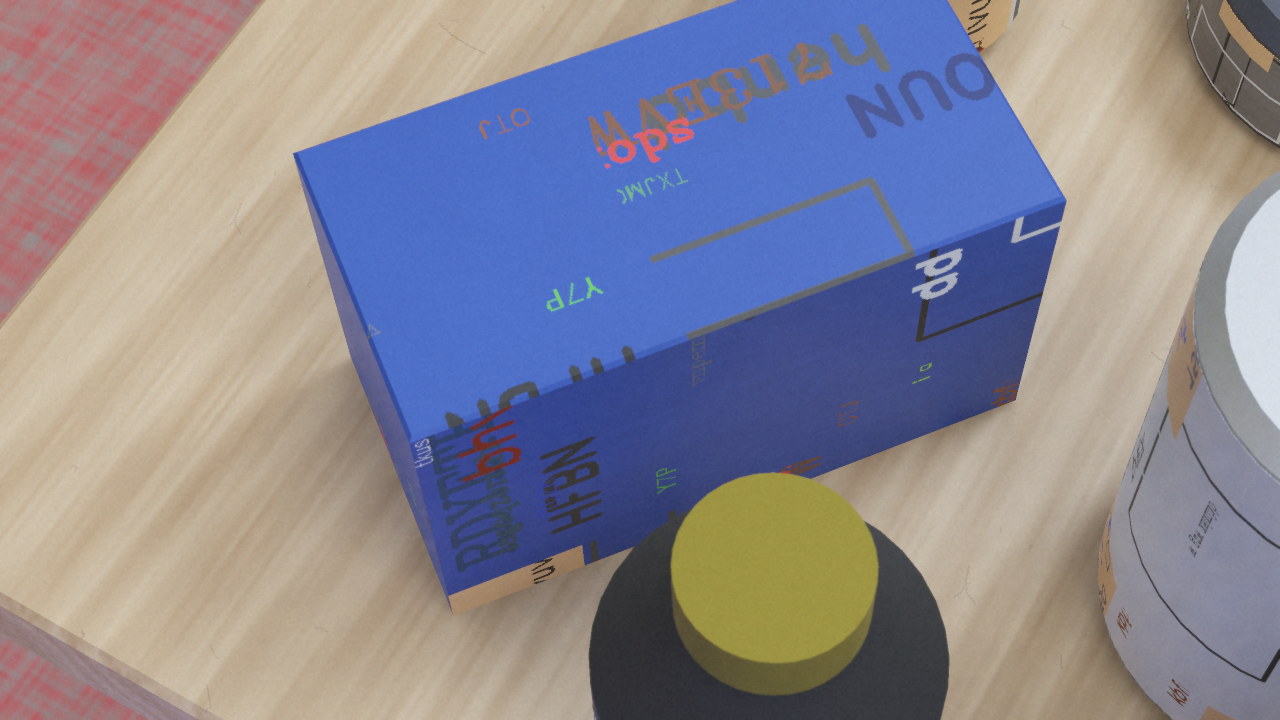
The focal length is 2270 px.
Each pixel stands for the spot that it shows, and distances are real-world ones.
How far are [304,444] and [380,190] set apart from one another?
0.272 feet

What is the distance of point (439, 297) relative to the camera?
39.7 cm

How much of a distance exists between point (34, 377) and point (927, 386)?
0.616ft

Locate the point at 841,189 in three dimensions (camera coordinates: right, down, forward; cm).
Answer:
(3.6, -3.0, 40.6)

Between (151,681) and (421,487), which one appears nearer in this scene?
(421,487)

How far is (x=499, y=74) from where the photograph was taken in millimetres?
516

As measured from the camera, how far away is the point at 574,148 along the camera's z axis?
412 mm

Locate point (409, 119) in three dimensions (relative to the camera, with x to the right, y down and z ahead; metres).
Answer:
(-0.042, -0.044, 0.416)

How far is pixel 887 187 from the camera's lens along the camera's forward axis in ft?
1.332

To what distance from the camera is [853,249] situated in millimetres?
400

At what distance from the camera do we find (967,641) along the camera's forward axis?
17.61 inches

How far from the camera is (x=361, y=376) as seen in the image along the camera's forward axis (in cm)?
46.6

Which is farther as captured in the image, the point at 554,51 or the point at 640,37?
the point at 554,51

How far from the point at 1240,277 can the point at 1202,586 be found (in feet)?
0.196

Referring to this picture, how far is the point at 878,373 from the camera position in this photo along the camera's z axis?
17.11 inches

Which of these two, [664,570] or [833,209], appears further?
[833,209]

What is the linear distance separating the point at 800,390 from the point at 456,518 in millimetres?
69
